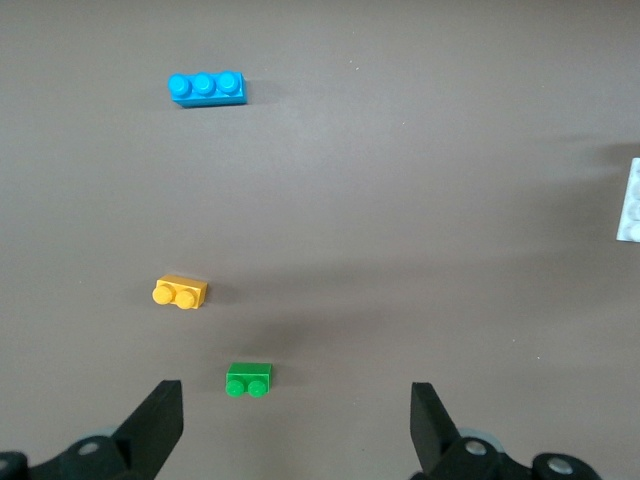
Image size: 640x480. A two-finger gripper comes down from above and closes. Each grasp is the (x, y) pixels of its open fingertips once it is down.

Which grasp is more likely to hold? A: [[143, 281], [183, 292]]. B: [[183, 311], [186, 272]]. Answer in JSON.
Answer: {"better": "B", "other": "finger_hits_object"}

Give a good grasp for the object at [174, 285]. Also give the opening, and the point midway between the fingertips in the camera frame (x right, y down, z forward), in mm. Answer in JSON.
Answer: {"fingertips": [[174, 311], [185, 269]], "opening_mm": 66, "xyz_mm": [-208, 67, 563]}

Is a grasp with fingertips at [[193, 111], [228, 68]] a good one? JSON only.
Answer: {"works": true}

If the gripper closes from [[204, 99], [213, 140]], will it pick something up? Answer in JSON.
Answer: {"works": false, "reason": "finger_hits_object"}

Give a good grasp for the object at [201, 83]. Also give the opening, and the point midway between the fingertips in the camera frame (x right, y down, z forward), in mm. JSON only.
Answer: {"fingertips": [[208, 70], [212, 109]], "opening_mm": 52, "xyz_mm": [-154, -211, 529]}

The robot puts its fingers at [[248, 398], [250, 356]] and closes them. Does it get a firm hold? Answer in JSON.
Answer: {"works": true}

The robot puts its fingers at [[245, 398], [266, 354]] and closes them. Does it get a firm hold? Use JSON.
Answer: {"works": true}

